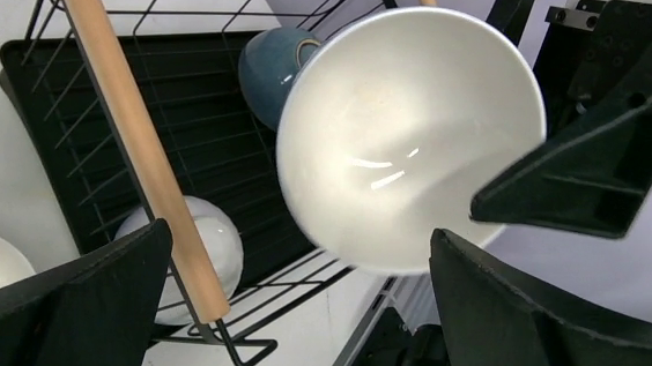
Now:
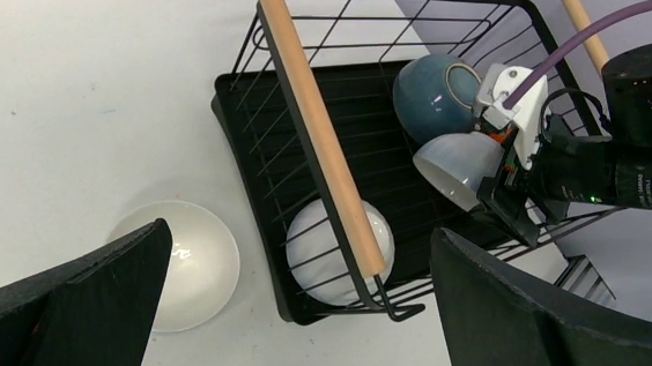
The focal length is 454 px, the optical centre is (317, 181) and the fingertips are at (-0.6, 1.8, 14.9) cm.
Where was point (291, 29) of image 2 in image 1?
out of view
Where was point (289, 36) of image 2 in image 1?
out of view
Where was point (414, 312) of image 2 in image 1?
[264, 355]
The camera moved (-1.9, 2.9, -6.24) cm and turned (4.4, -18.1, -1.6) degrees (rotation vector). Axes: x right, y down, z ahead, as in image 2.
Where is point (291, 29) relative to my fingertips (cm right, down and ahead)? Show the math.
In image 1: out of view, so can't triangulate
Depth ≈ 35.0 cm
Right of the camera = (x - centre x) * depth / focal length = (291 - 317) * 35.0 / 454 = -2.0 cm
Down from the camera = (y - centre y) * depth / focal length = (29 - 181) * 35.0 / 454 = -11.7 cm
From the fingertips = (right, down, depth) - fingertips = (-2.0, -11.7, 35.0) - (-0.6, 1.8, 14.9) = (-1.4, -13.5, 20.1) cm
Is that point where the fingertips would close? no
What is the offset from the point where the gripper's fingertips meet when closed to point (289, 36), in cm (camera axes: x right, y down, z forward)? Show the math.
In image 1: out of view, so can't triangulate
Depth ≈ 34.7 cm
Right of the camera = (x - centre x) * depth / focal length = (289 - 317) * 34.7 / 454 = -2.1 cm
Down from the camera = (y - centre y) * depth / focal length = (36 - 181) * 34.7 / 454 = -11.1 cm
From the fingertips = (right, down, depth) - fingertips = (-2.1, -11.1, 34.7) - (-0.6, 1.8, 14.9) = (-1.5, -12.9, 19.8) cm
Is that point where the fingertips would close? no
